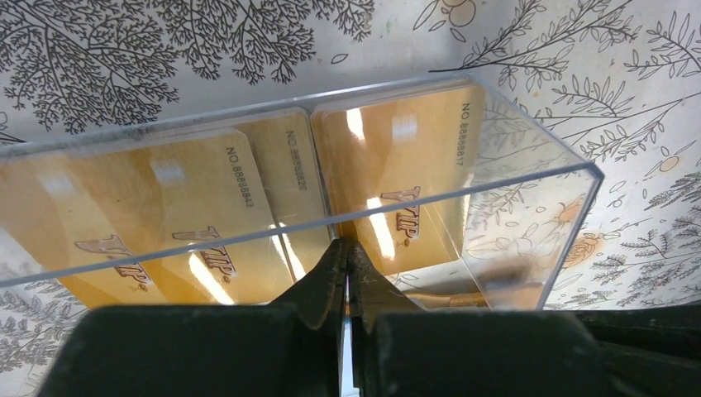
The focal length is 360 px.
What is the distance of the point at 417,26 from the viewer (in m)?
0.111

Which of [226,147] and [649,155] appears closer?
[226,147]

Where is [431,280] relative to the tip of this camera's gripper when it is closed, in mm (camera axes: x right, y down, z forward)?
(46, 25, 50)

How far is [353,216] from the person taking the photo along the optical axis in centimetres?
13.5

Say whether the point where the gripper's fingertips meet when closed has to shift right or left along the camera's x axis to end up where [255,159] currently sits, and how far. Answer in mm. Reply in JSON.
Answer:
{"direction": "left", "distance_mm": 30}

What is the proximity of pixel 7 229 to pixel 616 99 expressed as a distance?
0.236 meters

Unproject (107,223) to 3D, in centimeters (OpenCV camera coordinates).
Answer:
(-8.8, 0.8, 12.7)

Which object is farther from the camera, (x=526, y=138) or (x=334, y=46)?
(x=526, y=138)

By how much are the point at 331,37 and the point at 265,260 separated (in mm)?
90

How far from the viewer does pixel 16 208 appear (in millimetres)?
121

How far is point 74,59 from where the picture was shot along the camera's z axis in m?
0.100

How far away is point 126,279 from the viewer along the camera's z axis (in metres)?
0.146

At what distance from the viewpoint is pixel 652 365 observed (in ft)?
0.272

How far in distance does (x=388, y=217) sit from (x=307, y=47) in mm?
70

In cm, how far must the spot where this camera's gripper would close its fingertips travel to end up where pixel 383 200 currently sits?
2.8

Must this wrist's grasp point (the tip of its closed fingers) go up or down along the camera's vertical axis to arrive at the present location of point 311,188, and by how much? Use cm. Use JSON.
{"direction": "up", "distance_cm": 2.4}

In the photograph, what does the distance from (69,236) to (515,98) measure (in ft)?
0.570

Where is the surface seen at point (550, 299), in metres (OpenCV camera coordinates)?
(0.135, 0.066, 0.240)

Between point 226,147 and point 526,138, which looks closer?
point 226,147

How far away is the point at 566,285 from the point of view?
0.232 metres

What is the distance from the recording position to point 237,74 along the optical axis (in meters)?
0.111

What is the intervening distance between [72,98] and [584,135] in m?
0.191

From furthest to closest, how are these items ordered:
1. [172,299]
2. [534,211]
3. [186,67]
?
[534,211] → [172,299] → [186,67]

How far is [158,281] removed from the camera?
146 millimetres

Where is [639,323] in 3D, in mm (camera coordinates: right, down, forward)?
(77, 32, 94)

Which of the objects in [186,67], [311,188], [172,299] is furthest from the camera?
[172,299]

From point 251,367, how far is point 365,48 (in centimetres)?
10.5
